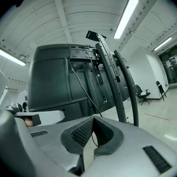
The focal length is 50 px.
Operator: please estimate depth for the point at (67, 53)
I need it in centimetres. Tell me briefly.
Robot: The camera is separated from the point at (67, 53) by 37.6 cm.
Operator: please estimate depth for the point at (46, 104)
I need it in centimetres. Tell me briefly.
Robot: The camera is separated from the point at (46, 104) by 24.8 cm.
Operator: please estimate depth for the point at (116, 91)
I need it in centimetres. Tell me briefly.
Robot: The camera is separated from the point at (116, 91) by 27.5 cm.
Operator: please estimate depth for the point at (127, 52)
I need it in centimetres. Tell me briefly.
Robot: The camera is separated from the point at (127, 52) by 199.3 cm.
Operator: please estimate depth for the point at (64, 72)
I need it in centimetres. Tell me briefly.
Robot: The camera is separated from the point at (64, 72) by 32.8 cm.
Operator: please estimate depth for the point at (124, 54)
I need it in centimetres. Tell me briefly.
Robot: The camera is separated from the point at (124, 54) by 208.9 cm.
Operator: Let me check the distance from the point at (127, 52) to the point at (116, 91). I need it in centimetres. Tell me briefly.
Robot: Measured in 3D, the distance from the point at (127, 52) to the point at (116, 91) is 313.6 cm.
